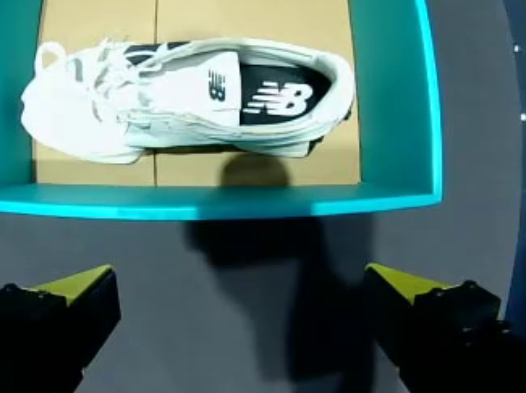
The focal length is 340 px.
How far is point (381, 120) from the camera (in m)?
0.298
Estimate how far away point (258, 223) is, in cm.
34.3
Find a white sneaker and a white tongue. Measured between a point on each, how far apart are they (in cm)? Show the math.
White sneaker: at (109, 101), depth ≈ 23.6 cm
White tongue: at (198, 84), depth ≈ 24.0 cm
Difference across the image ≈ 6.7 cm
Depth difference = 24.0 - 23.6 = 0.4 cm
Distance = √(difference across the image² + depth difference²) = √(6.7² + 0.4²) = 6.7 cm
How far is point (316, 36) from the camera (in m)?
0.346
